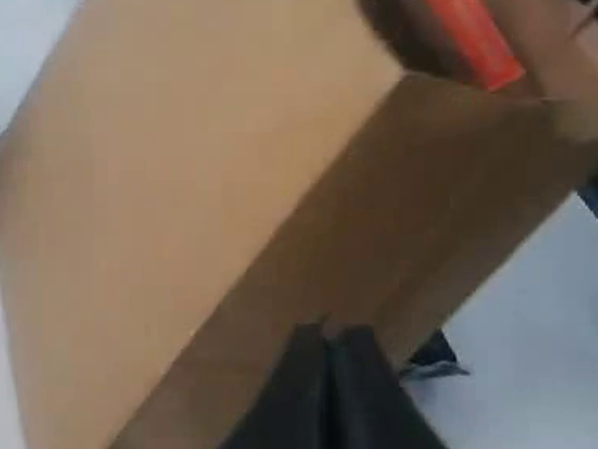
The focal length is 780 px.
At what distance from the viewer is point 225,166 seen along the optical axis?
0.814 ft

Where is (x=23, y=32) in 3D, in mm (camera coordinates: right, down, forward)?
(-192, -134, 547)

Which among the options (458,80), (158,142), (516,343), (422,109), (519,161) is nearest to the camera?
(422,109)

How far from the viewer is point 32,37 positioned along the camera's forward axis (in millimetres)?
548

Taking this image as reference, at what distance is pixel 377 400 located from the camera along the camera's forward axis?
93 mm

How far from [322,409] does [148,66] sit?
0.226 metres

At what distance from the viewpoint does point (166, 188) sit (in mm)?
277

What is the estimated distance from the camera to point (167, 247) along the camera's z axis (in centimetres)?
27.3

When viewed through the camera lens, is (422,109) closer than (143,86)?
Yes

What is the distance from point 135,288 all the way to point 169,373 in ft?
0.115

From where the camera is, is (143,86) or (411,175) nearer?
(411,175)

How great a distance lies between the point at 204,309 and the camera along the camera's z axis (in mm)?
252

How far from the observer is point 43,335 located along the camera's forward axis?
35.3cm

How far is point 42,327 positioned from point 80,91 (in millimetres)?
105

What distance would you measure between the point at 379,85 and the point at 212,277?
8.9 cm

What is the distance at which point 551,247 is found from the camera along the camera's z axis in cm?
75.6

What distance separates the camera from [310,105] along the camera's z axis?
0.216 m

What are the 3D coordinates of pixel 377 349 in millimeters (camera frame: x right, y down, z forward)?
(11, 17, 109)

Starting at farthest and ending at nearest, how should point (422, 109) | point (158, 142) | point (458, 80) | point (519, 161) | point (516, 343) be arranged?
1. point (516, 343)
2. point (458, 80)
3. point (158, 142)
4. point (519, 161)
5. point (422, 109)

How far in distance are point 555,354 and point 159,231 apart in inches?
17.72

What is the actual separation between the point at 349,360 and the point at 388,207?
0.137 meters

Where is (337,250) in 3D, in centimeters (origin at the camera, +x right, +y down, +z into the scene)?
(1.2, 0.8, 24.6)

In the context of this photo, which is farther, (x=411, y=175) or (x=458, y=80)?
(x=458, y=80)
